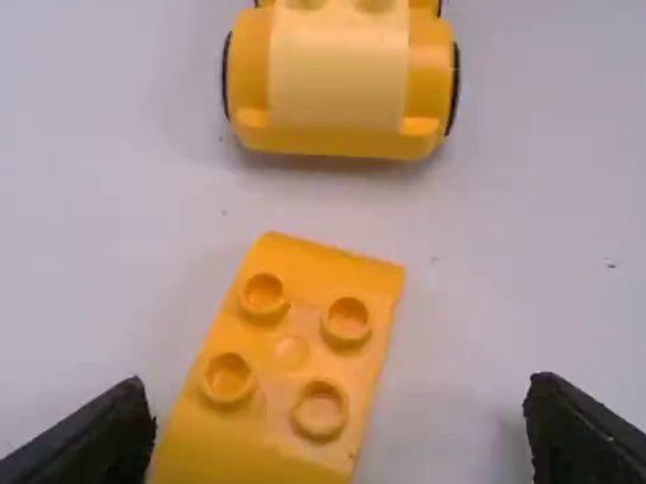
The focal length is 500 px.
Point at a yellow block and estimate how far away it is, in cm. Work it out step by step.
Pixel: (261, 440)
Edges: (191, 370), (367, 417)
Apparent size = sqrt((367 - 191)^2 + (417 - 370)^2) = 182 px
Physical size: about 3.1 cm
Distance from the camera = focal length * physical size / apparent size = 500 * 3.1 / 182 = 8.5 cm
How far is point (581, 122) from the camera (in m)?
0.154
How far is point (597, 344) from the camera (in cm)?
11.3
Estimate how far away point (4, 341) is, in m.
0.111
